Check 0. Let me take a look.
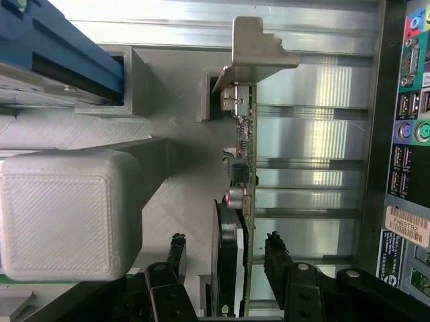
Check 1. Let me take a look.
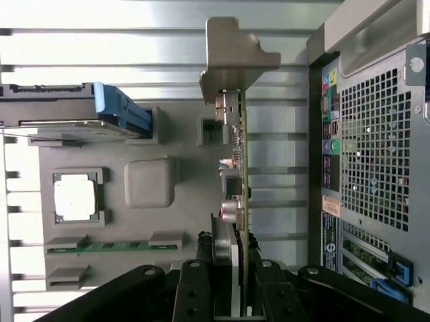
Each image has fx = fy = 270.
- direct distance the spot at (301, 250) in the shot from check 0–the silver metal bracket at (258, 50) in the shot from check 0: 18.4 cm
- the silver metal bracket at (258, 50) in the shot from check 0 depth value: 7.2 cm
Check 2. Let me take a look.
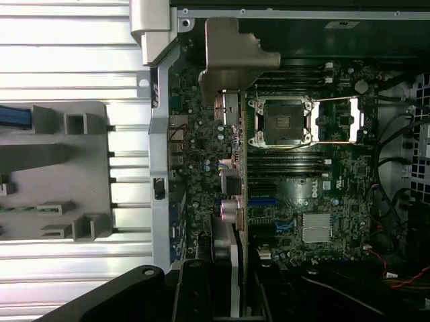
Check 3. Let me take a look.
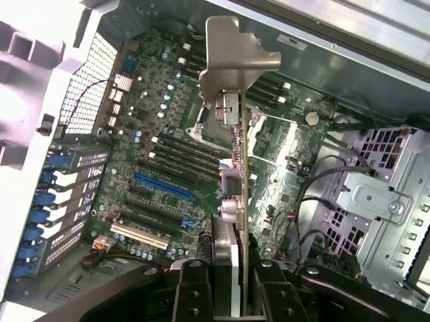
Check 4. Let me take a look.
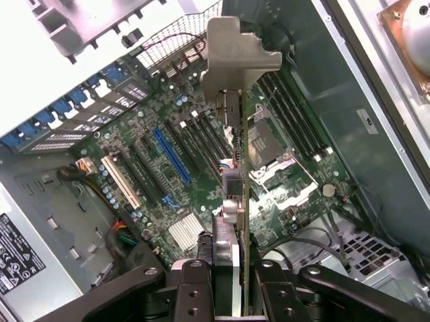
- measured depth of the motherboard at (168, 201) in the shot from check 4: 38.6 cm
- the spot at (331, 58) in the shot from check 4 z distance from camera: 25.8 cm
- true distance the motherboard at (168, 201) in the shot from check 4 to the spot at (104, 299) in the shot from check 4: 30.5 cm
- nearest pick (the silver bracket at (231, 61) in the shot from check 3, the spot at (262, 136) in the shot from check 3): the silver bracket at (231, 61) in the shot from check 3
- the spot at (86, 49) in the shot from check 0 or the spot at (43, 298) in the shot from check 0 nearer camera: the spot at (86, 49) in the shot from check 0
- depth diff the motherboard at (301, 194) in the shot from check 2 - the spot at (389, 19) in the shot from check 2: 16.3 cm
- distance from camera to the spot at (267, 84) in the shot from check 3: 37.4 cm
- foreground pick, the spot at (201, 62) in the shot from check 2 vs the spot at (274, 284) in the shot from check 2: the spot at (274, 284) in the shot from check 2
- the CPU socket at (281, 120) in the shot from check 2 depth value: 38.3 cm
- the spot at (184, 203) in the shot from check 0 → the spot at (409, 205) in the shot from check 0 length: 15.3 cm
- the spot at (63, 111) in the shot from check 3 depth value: 24.1 cm
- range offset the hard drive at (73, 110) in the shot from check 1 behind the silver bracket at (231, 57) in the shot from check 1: 5.0 cm
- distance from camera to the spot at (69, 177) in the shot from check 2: 39.8 cm
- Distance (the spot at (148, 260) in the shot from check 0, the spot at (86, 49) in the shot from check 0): 14.8 cm
